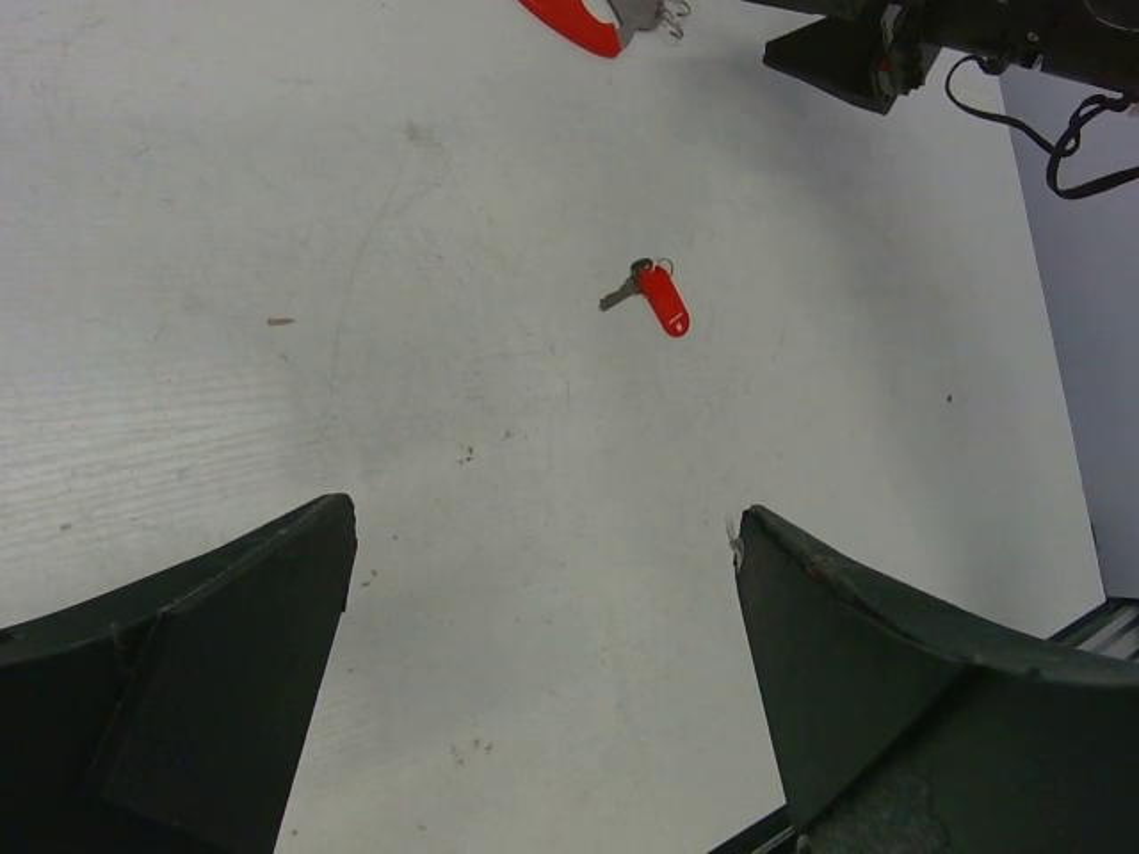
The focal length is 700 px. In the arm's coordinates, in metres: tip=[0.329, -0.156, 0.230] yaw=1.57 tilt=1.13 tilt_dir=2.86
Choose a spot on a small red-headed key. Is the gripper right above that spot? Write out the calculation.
Small red-headed key: at (650, 280)
Going straight down, the gripper lands at: (336, 533)
Gap right in the picture ~ 0.178 m
Gap up in the picture ~ 0.160 m
Picture right, in the arm's axes = (cos(yaw), sin(yaw)) = (cos(1.57), sin(1.57)) = (0.001, 1.000)
Picture up, in the arm's axes = (-sin(yaw), cos(yaw)) = (-1.000, 0.001)
Move = gap right * picture right + gap up * picture up = 0.178 * (0.001, 1.000) + 0.160 * (-1.000, 0.001) = (-0.160, 0.178) m
Goal = tip + move = (0.329, -0.156) + (-0.160, 0.178) = (0.169, 0.022) m
Distance to move = sqrt((-0.160)**2 + 0.178**2) = 0.239 m
Lined up (within 0.02 m)? 0.239 >= 0.02, so no
